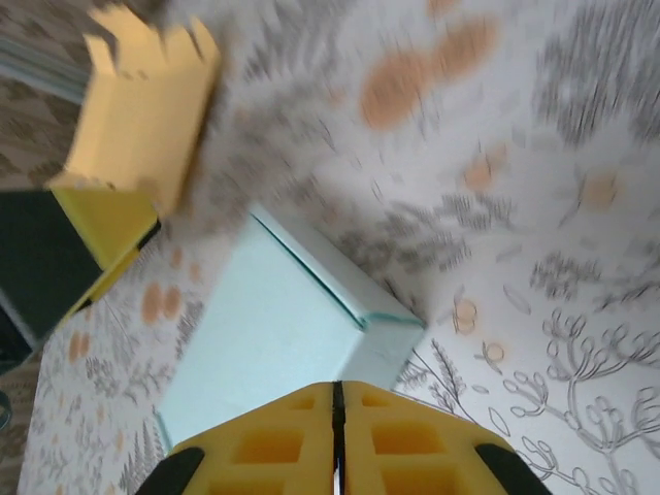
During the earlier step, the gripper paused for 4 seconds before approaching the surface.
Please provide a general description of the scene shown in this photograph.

A pale blue box lies on a white surface decorated with grey botanical drawings and orange accents. A yellow, open-looking object with a notched edge rests near the upper left, and a dark and yellow object is partly visible at the left edge. Yellow gripper fingers with black parts appear at the bottom of the view.

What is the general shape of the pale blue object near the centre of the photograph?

A rectangular box

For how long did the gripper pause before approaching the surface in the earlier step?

The gripper paused for 4 seconds.

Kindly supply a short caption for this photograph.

Gripper above a botanical-patterned surface with boxes

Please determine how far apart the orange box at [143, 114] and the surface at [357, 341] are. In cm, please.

Roughly 44.9 cm.

